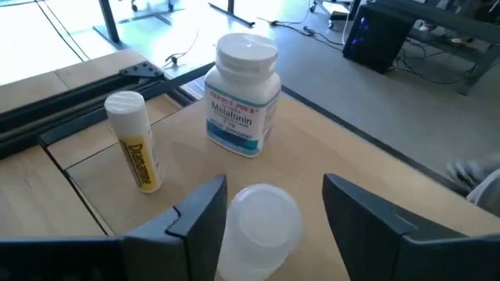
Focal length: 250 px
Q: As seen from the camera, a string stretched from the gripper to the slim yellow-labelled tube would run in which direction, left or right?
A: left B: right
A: A
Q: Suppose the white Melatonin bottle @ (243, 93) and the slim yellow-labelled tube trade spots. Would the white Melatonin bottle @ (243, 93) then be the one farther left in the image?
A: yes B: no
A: A
